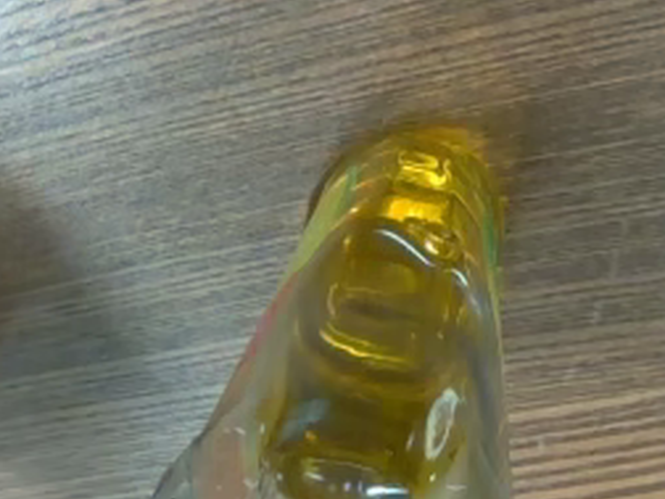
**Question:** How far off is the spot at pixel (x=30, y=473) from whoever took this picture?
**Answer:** 25.8 centimeters

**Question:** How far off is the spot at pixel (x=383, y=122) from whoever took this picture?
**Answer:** 19.9 centimeters

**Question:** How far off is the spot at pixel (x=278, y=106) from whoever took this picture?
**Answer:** 20.1 centimeters

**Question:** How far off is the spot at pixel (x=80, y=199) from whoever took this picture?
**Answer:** 21.9 centimeters

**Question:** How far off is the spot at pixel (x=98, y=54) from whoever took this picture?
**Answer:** 20.4 centimeters

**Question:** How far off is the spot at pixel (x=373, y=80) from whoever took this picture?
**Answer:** 19.5 centimeters

